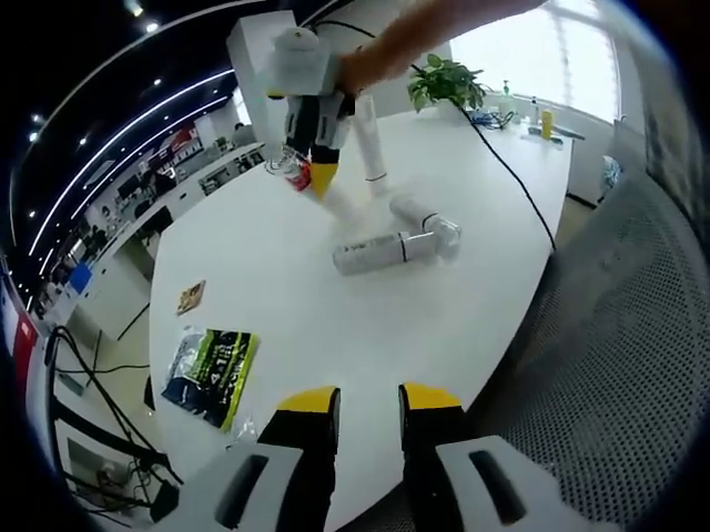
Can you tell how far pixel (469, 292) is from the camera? 22.7 cm.
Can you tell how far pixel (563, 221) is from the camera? 27.8 cm.
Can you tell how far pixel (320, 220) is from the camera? 39.1 cm.
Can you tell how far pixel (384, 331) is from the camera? 21.8 cm.
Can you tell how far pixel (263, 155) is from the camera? 263.8 cm.
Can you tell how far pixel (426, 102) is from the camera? 94.0 cm.
